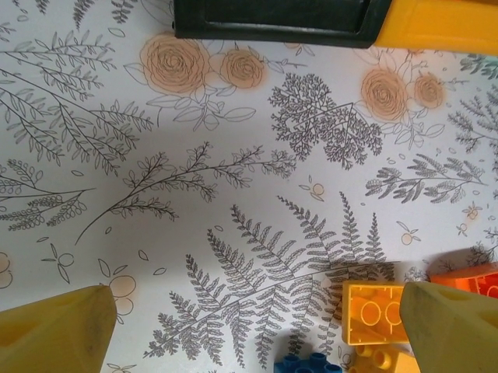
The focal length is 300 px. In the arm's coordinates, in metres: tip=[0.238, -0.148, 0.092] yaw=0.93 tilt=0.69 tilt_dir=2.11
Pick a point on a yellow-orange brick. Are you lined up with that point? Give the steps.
Yellow-orange brick: pixel (373, 315)
Going straight down, the gripper lands at: (214, 273)
Gap right in the image ≈ 0.086 m
Gap up in the image ≈ -0.025 m
Image right, in the arm's axes = (cos(yaw), sin(yaw)) = (cos(0.93), sin(0.93)) = (0.598, 0.802)
Image up, in the arm's axes = (-sin(yaw), cos(yaw)) = (-0.802, 0.598)
Move = gap right · image right + gap up · image up = 0.086 · (0.598, 0.802) + (-0.025) · (-0.802, 0.598) = (0.071, 0.054) m
Goal = tip + move = (0.238, -0.148) + (0.071, 0.054) = (0.309, -0.094) m
Length of the move = √(0.071² + 0.054²) = 0.089 m
Lined up (within 0.02 m)? 0.089 ≥ 0.02, so no
